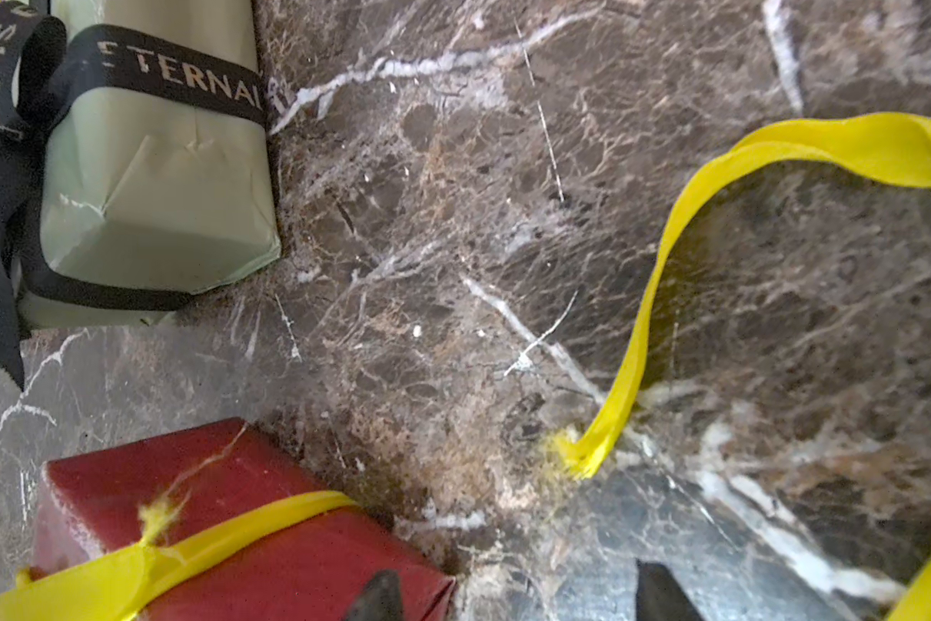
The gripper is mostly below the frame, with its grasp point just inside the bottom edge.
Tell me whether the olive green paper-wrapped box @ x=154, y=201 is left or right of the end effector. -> Left
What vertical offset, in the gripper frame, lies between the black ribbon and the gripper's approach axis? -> Up by 77 mm
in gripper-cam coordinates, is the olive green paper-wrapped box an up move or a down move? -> Up
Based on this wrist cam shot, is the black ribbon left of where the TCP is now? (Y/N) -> Y
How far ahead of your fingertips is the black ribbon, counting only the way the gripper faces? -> 144 mm
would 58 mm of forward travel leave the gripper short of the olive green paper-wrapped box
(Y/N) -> Y
